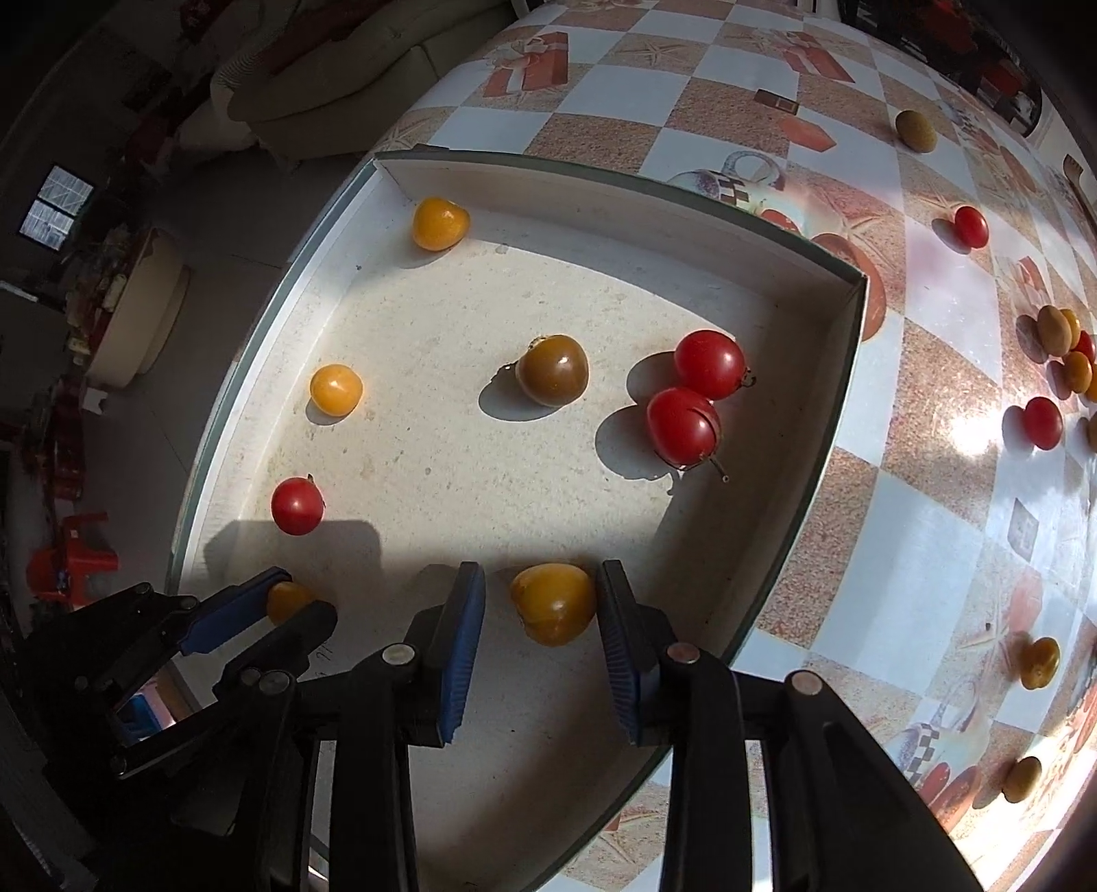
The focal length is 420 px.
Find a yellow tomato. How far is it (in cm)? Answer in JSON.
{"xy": [554, 602], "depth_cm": 10.7}
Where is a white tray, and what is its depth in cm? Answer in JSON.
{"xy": [618, 206], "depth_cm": 12.7}
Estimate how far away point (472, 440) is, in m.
0.146
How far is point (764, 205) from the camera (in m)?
0.134
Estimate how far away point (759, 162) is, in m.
0.137
